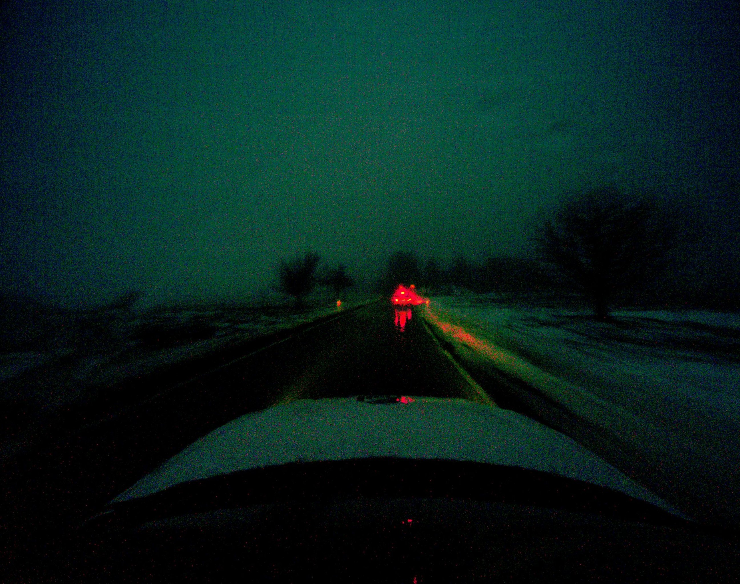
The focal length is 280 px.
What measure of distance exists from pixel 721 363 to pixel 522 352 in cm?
375

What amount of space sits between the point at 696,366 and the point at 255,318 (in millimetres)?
20857

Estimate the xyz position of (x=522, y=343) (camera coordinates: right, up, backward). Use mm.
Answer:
(3913, -1404, -7361)

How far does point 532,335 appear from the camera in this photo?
9294 mm

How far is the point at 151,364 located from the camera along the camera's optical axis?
5.69 metres

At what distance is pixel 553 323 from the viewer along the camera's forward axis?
11.9m

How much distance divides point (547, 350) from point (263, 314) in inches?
819

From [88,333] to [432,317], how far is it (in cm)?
1775

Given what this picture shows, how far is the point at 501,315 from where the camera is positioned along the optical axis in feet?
55.4

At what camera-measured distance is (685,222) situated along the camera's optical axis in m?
10.7

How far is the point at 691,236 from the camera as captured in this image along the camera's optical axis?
10441mm

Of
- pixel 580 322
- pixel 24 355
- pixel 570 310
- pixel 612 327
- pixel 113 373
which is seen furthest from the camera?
pixel 570 310

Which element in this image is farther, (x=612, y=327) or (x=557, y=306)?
(x=557, y=306)

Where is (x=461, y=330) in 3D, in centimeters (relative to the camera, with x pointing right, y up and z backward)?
(311, -142, -995)

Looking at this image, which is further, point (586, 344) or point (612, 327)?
point (612, 327)

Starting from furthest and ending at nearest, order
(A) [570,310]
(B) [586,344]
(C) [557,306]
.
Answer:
(C) [557,306]
(A) [570,310]
(B) [586,344]

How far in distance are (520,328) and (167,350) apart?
1209 centimetres

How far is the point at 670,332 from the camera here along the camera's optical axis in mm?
9427

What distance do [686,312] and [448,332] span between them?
14237 millimetres

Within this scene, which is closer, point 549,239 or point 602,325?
point 602,325

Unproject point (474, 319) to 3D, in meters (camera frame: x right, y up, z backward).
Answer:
(5.17, -1.48, -14.41)

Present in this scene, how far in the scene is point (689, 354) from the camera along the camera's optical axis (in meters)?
6.25

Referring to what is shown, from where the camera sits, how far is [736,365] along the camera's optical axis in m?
5.47
